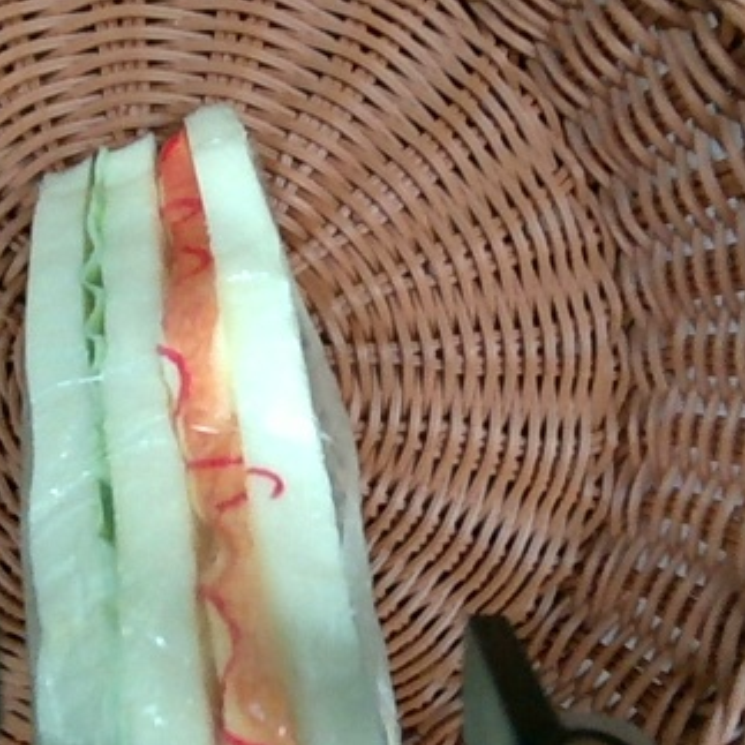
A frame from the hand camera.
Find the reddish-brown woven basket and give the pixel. (598, 204)
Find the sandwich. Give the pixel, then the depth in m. (194, 508), 0.140 metres
